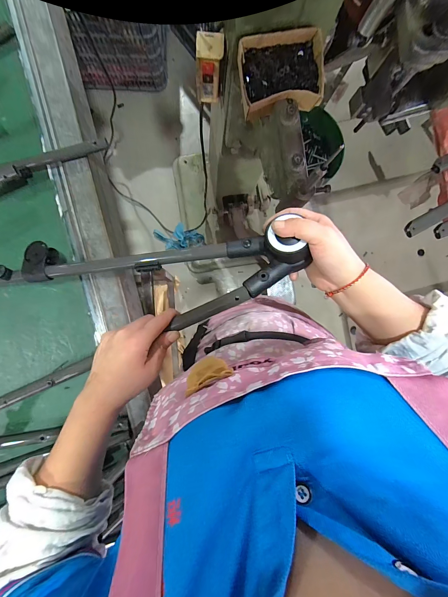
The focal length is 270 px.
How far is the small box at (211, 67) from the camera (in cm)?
51.5
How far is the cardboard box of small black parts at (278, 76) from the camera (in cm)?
43.4
